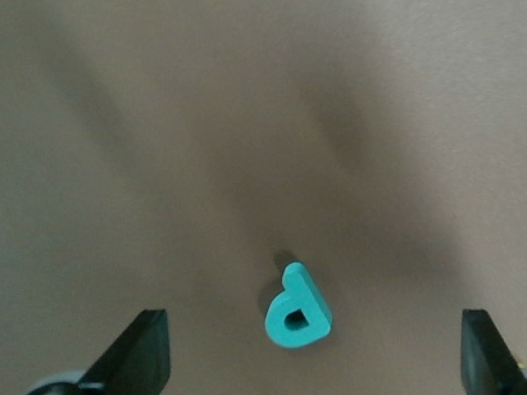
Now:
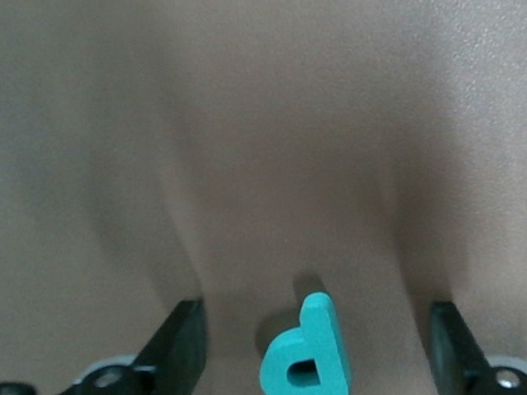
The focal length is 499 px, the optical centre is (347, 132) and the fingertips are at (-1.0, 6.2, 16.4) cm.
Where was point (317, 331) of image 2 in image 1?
[299, 290]
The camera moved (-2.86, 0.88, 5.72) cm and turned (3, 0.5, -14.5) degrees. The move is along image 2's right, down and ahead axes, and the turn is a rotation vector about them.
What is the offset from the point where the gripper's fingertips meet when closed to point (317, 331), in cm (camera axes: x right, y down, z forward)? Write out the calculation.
Match in image 1: (299, 290)
Lens distortion: small
With the camera's turn undone = (299, 290) rotated by (-3, -0.5, 14.5) degrees = (252, 301)
Shift in x = 252 - 317 = -65 px
Pixels from centre = 252 - 347 = -95 px
Depth = (focal length × move right - pixels from centre × move ahead) / shift = (499 × (-2.86) - (-95) × 5.72) / (-65) = (-1427.14 - (-543.4)) / (-65) = -883.74 / (-65) = 13.6 cm
Right of the camera = (x - centre x) × depth / focal length = (317 - 347) × 13.6 / 499 = -0.8 cm
Down from the camera = (y - centre y) × depth / focal length = (331 - 132) × 13.6 / 499 = 5.4 cm
Offset = (right, down, depth) - fingertips = (-0.8, 5.4, 13.6) - (-1.0, 6.2, 16.4) = (0.2, -0.8, -2.8) cm
Between the fingers? maybe
